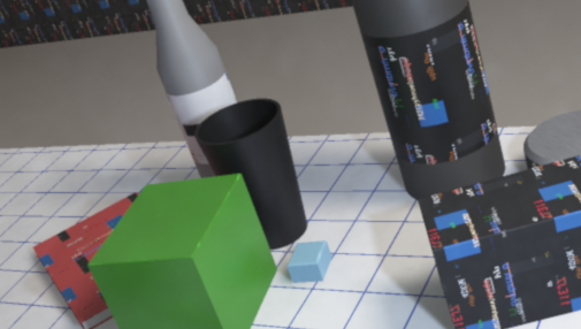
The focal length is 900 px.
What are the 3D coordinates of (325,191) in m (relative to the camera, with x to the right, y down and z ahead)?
(0.032, 0.025, 0.836)

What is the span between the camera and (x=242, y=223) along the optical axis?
69.6 cm

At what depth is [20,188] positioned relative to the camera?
1.054 meters

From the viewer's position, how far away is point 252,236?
711 mm

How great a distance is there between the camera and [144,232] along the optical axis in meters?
0.668

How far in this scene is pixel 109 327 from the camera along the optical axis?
75.0 centimetres

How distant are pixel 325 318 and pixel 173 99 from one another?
276mm

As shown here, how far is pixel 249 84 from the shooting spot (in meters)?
2.961

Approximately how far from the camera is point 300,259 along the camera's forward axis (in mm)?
717

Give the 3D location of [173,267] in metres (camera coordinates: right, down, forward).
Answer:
(-0.082, 0.072, 0.630)

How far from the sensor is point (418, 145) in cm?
73.7

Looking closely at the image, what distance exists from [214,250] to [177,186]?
0.086 m

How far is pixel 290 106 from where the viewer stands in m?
2.714

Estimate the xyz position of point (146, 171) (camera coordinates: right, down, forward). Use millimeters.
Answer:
(-158, 8, 988)
